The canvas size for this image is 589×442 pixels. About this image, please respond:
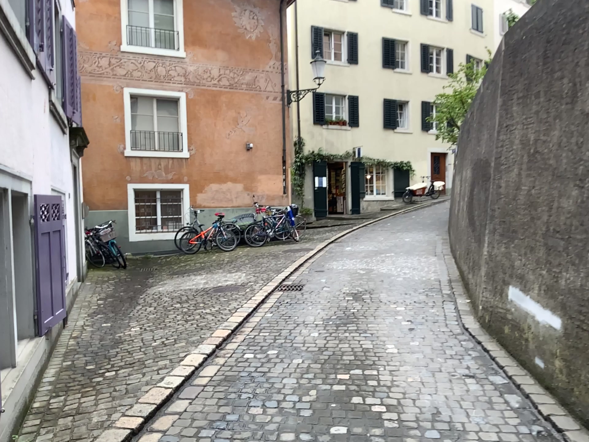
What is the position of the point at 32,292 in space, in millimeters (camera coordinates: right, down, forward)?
(-1939, 536, 3680)

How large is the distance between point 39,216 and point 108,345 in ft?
4.75

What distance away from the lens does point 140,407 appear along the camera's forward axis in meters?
3.09

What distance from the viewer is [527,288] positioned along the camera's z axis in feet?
12.6

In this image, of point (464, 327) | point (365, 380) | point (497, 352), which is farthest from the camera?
point (464, 327)

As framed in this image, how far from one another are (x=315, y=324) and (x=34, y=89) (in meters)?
3.26

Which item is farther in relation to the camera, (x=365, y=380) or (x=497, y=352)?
(x=497, y=352)

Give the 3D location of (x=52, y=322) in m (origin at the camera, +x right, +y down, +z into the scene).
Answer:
(-1.93, 0.82, 3.98)

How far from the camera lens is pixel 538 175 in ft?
12.5

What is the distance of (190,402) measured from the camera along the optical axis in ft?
10.4

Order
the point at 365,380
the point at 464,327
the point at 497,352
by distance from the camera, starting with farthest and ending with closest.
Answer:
1. the point at 464,327
2. the point at 497,352
3. the point at 365,380

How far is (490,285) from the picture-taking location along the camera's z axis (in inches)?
186

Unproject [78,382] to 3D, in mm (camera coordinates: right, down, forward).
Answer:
(-1543, 1174, 3566)

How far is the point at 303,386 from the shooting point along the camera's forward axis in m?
3.43

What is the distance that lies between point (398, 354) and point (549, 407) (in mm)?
1214

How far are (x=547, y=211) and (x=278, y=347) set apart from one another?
2412mm

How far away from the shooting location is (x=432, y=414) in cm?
298

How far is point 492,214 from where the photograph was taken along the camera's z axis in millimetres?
4891

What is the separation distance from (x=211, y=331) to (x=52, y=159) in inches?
85.7

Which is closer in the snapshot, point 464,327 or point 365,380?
point 365,380

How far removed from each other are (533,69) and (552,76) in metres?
0.41

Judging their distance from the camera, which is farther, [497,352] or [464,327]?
[464,327]

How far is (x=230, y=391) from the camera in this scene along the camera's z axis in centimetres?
337
